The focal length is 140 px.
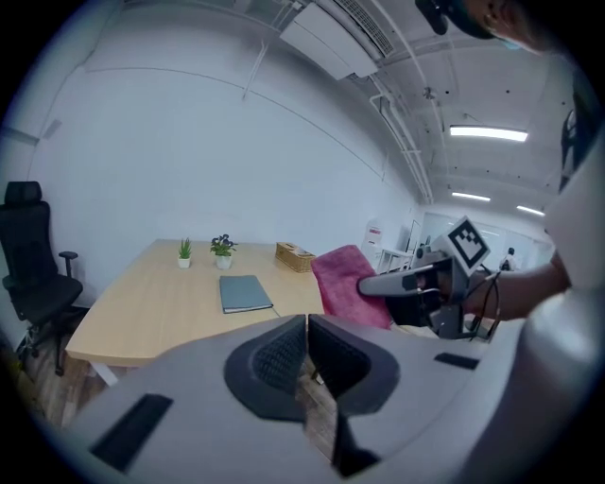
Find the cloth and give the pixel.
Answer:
(347,285)

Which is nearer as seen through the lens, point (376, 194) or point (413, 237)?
point (376, 194)

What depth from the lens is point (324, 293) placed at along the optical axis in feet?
0.653

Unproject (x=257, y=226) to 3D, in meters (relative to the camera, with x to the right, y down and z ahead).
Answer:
(-0.425, -0.149, 1.301)

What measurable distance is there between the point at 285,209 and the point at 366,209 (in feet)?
4.953

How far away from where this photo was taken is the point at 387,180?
2.508 metres

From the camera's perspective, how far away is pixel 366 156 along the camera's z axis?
201.3 centimetres

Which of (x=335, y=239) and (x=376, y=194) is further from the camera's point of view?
(x=376, y=194)

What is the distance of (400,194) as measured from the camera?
300.6 centimetres

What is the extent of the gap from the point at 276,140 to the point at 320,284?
147.9 cm

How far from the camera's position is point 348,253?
0.665 feet

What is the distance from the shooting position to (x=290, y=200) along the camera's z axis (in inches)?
56.64

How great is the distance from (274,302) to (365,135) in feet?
8.835

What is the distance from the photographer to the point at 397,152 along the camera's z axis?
8.647 ft

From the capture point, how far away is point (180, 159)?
31.48 inches

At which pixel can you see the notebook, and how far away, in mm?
[244, 294], 444 mm

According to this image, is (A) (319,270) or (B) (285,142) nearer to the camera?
(A) (319,270)

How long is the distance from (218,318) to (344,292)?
341mm

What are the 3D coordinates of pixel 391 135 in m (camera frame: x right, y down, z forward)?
(1.950, -2.337, 2.376)
